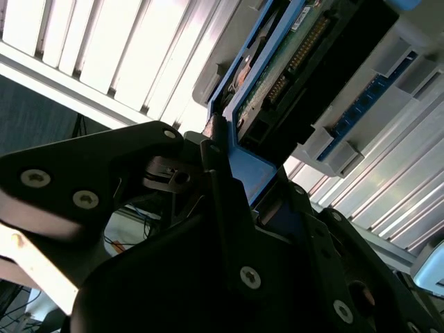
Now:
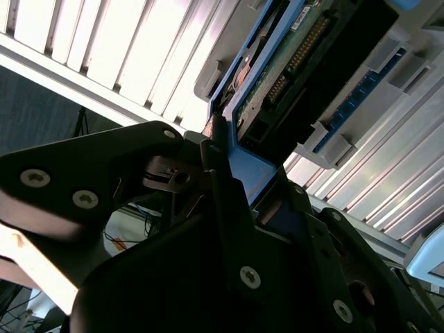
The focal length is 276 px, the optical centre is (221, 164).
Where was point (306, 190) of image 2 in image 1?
[309, 196]
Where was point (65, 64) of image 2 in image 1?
[57, 67]
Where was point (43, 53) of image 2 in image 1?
[33, 56]
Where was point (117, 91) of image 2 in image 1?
[112, 96]
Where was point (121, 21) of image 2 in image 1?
[115, 23]
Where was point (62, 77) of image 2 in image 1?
[54, 81]
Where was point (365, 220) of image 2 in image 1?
[370, 228]
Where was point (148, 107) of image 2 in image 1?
[145, 113]
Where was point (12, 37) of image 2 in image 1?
[0, 39]
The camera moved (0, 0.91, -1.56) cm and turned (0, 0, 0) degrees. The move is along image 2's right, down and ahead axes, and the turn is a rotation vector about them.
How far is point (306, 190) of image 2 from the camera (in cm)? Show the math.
In image 1: (309, 196)
Lens distortion: small
With the camera's turn undone = (309, 196) rotated by (0, 0, 0) degrees = (309, 196)
Disparity in y = 196 - 190 = 6 px, too small to triangulate
Depth by eye ≈ 38.7 cm
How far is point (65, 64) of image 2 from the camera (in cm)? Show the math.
In image 1: (57, 67)
Lens distortion: small
With the camera's turn undone = (57, 67) rotated by (0, 0, 0) degrees = (57, 67)
Disparity in x = 57 - 65 = -8 px, too small to triangulate
Depth by eye ≈ 30.9 cm
